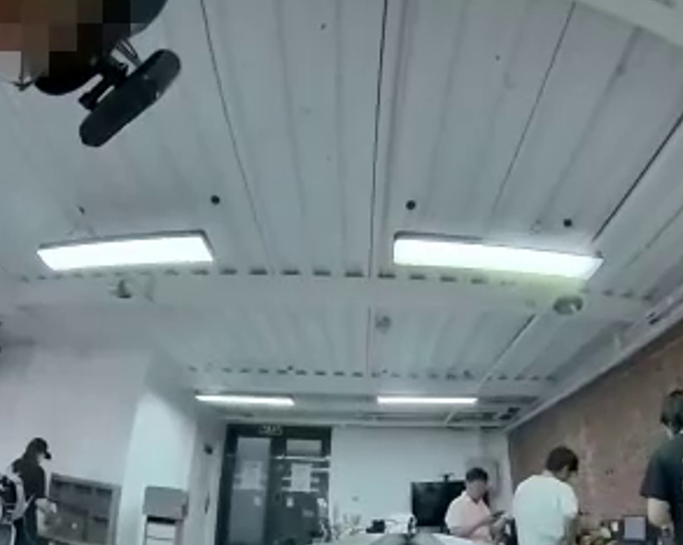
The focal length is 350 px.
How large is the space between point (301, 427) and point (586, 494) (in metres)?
4.18

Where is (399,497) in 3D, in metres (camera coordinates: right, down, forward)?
(0.760, 3.230, 4.347)

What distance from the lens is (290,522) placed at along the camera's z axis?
4.36 metres

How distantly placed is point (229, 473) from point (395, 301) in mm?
4179

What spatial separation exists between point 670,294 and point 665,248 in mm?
554

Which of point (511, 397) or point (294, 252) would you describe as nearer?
point (294, 252)

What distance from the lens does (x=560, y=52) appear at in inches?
52.22

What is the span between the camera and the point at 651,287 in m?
2.38

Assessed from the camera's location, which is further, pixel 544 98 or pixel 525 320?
pixel 525 320

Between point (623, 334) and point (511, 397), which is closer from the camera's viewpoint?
point (623, 334)

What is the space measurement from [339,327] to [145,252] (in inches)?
77.65

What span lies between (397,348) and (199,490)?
3.74m

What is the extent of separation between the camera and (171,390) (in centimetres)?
432.0

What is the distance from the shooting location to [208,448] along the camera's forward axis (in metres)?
4.92

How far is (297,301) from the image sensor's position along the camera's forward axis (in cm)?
272.0

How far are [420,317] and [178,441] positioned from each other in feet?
11.84

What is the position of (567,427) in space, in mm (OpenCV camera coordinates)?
(2778, 1828, 3459)

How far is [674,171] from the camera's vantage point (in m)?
1.56

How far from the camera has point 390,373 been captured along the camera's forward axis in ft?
14.26

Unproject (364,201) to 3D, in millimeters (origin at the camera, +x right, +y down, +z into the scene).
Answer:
(136, -435, 2197)

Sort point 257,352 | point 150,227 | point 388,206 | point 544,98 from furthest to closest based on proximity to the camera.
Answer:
point 257,352 → point 150,227 → point 388,206 → point 544,98

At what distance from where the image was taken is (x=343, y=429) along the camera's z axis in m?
5.05

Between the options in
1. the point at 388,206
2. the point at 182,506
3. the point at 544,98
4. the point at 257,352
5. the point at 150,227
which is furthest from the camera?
the point at 257,352
